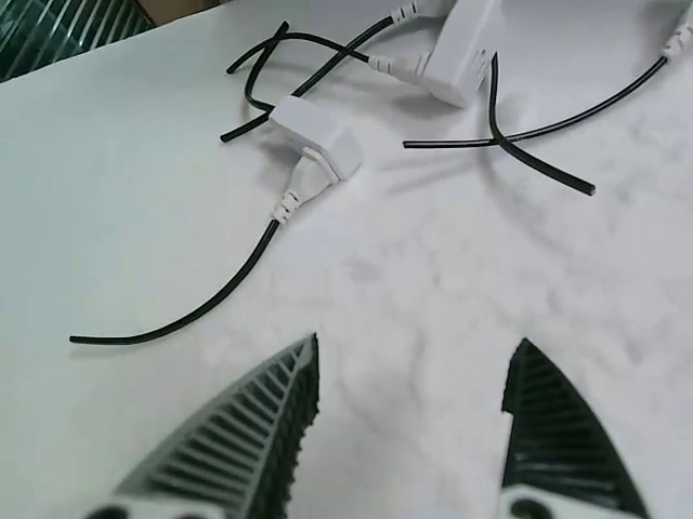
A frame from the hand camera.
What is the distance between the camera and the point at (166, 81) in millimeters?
About 336 mm
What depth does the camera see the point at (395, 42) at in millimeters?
About 286 mm
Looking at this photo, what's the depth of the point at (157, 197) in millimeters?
About 278 mm
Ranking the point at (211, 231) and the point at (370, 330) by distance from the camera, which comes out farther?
The point at (211, 231)
